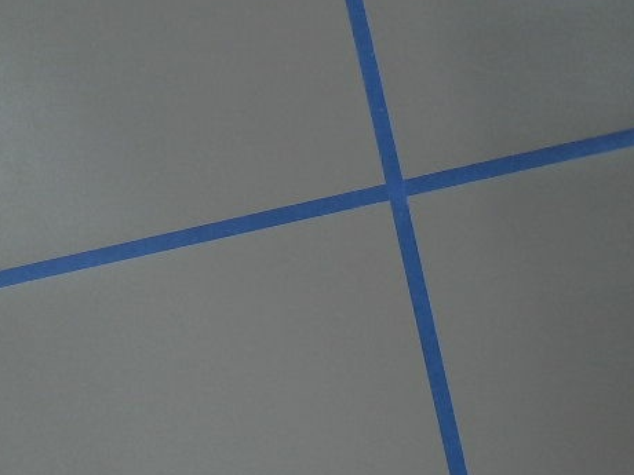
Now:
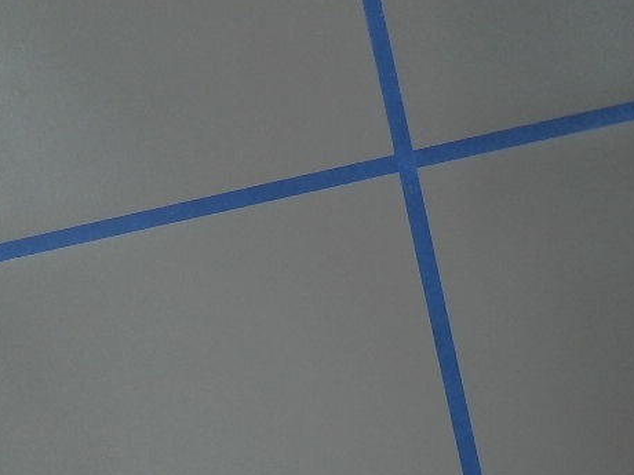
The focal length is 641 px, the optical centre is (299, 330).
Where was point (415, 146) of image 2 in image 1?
[405, 176]
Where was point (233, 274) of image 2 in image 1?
[234, 296]
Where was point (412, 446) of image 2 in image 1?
[404, 459]
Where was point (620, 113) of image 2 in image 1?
[597, 145]
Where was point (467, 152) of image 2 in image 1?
[454, 181]
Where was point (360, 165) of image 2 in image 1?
[353, 194]
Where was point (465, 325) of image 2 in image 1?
[453, 344]
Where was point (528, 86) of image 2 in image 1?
[510, 119]
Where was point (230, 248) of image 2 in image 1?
[232, 271]
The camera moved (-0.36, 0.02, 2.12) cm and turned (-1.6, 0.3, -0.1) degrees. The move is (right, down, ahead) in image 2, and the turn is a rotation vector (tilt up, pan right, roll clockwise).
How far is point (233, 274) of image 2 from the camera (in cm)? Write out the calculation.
Match in image 1: (234, 296)
Lens distortion: small
Corrected for the turn = (234, 296) rotated by (1.6, -0.3, 0.1) degrees = (231, 278)
Disparity in y = 278 - 274 = 4 px, too small to triangulate
Depth ≈ 35.4 cm
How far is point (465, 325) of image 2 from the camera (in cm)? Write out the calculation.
Match in image 1: (453, 344)
Lens distortion: small
Corrected for the turn = (453, 344) rotated by (1.6, -0.3, 0.1) degrees = (449, 326)
Disparity in x = 449 - 465 = -16 px
Pixels from centre = 449 - 299 = 150 px
Depth = (focal length × move right - pixels from centre × move ahead) / disparity = (641 × (-0.36) - 150 × 2.12) / (-16) = (-230.76 - 318) / (-16) = -548.76 / (-16) = 34.3 cm
